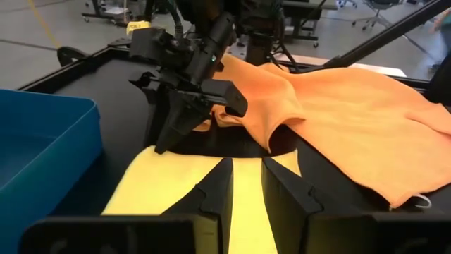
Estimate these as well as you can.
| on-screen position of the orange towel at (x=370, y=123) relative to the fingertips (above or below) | above |
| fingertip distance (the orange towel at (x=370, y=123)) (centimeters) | 34.0 |
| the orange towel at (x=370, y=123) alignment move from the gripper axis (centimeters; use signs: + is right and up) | (22.0, -6.0) |
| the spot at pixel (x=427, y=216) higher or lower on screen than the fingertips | lower |
